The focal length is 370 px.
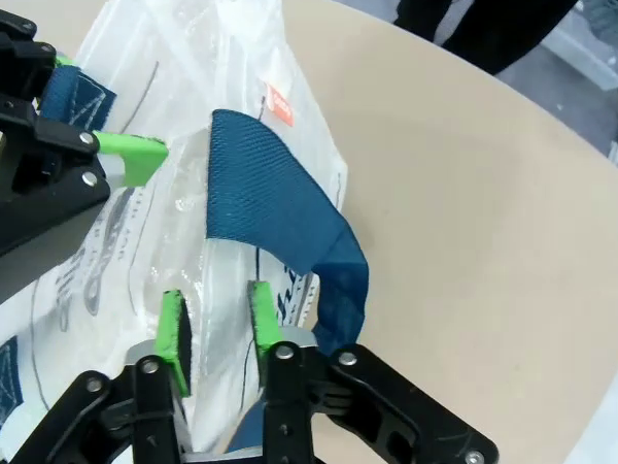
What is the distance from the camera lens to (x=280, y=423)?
0.262ft

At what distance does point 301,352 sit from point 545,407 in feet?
1.454

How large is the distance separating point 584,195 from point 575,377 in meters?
0.230

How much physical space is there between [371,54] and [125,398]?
1.333 feet

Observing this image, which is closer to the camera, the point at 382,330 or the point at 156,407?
the point at 156,407

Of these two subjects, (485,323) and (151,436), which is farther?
(485,323)

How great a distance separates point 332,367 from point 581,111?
1.625 meters

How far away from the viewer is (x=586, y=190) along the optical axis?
36.3 centimetres

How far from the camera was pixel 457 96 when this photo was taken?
1.242 ft

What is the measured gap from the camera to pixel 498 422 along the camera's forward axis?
0.378 m

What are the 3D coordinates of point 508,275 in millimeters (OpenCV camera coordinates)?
(223, 48, 376)

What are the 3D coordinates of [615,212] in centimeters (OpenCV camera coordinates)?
(38.5, -2.7, 35.8)

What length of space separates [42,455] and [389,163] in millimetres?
381

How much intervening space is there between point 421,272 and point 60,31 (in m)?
0.624

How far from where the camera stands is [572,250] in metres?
0.367

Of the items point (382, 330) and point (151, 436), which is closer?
point (151, 436)

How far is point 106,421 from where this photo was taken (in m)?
0.084

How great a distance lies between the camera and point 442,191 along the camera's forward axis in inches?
15.07

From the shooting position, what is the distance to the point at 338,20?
39.0 cm

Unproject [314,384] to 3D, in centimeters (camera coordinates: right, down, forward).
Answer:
(0.2, 4.3, 10.0)

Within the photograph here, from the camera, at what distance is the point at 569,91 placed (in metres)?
1.182
